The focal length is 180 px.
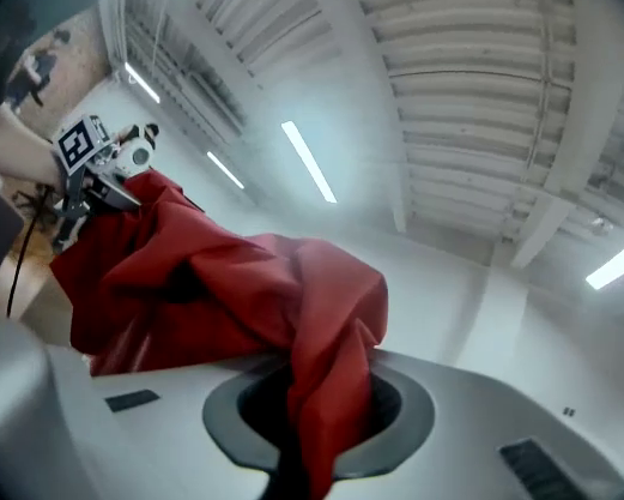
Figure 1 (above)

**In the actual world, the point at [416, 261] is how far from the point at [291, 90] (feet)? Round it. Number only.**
9

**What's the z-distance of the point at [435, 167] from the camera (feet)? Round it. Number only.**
5

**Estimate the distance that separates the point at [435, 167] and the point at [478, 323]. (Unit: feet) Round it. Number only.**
6

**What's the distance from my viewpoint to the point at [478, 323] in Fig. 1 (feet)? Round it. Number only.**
5

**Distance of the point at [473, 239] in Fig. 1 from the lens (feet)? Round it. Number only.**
6

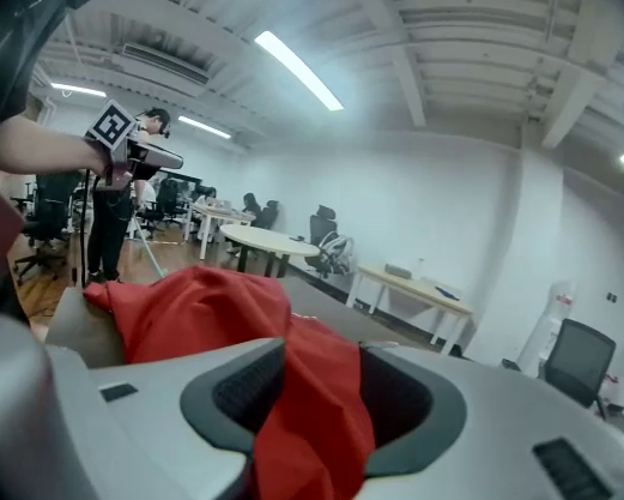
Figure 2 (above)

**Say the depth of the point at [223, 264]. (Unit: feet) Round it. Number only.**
9

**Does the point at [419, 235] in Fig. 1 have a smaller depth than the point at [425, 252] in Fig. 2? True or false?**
False.

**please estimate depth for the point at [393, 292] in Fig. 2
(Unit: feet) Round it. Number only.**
7

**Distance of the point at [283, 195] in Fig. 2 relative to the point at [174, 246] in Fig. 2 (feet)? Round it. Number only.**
8

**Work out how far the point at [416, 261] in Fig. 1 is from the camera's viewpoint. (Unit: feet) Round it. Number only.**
8

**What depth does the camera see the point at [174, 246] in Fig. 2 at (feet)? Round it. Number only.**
9

